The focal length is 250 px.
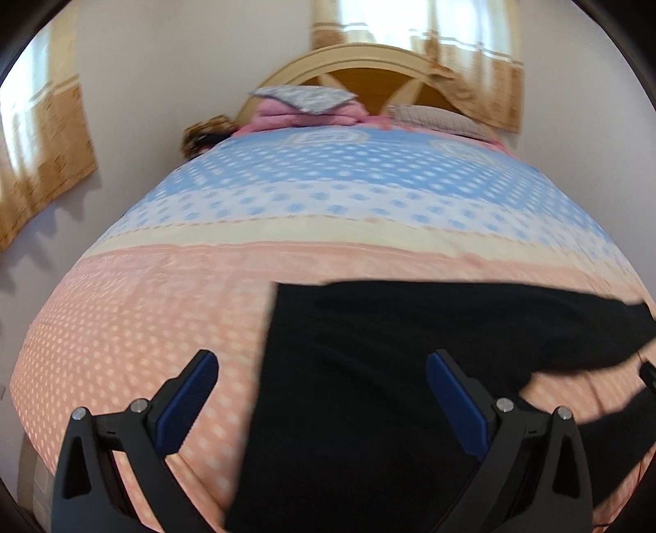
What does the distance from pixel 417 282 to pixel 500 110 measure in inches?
70.38

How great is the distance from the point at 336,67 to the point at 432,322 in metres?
1.69

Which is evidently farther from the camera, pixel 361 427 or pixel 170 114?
pixel 170 114

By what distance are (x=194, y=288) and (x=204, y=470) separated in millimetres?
234

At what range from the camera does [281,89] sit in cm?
106.6

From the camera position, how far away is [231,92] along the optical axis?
135.1cm

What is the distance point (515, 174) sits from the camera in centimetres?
66.1

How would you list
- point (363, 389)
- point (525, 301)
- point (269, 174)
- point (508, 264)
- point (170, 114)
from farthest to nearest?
point (170, 114)
point (269, 174)
point (508, 264)
point (525, 301)
point (363, 389)

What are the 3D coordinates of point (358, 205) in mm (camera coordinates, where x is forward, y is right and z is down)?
(448, 68, -139)

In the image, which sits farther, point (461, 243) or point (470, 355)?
point (461, 243)

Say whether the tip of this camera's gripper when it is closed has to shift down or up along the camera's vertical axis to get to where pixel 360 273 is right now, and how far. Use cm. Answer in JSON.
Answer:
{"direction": "up", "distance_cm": 4.4}

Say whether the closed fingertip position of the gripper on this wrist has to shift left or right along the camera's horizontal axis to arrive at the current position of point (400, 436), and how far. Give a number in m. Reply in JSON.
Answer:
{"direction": "right", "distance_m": 0.056}

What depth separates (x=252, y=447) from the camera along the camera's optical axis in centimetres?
15.3

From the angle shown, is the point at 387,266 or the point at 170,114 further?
the point at 170,114

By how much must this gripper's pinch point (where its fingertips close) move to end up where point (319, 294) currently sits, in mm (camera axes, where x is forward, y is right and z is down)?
(128, -1, -21)

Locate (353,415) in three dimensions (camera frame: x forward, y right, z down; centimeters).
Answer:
(16.6, 2.4, 9.9)

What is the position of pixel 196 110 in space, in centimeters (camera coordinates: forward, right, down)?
(143.9, -96.2, -131.7)

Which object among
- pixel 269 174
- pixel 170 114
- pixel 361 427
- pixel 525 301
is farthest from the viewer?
pixel 170 114

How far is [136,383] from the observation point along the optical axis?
21.0 centimetres

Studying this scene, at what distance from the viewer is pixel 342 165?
24.01 inches

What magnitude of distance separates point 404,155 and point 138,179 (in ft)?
5.00

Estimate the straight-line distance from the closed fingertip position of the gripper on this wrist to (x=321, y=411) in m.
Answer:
0.07

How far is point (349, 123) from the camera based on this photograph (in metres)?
1.08

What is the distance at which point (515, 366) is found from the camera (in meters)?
0.17

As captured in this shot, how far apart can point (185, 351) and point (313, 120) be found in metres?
1.20

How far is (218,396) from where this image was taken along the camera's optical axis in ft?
0.68

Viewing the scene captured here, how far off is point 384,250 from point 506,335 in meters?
0.21
